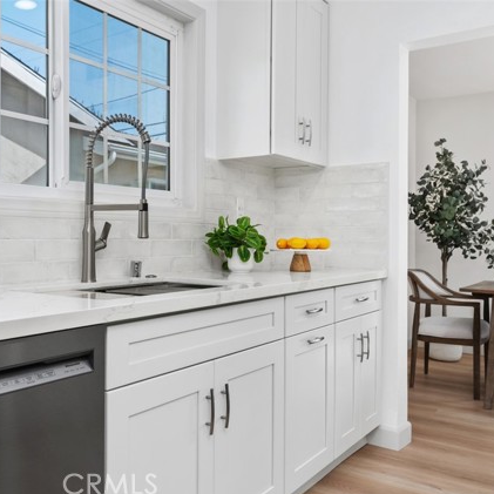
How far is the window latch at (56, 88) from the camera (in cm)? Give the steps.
Edge pixels: (56, 74), (54, 99)
Physical size ≈ 9.3 cm
Apparent size = √((56 − 54)² + (99 − 74)²) = 25 px
Focal length ≈ 540 px
Distance from the camera = focal length × physical size ÷ apparent size = 540 × 9.3 ÷ 25 = 200.9 cm
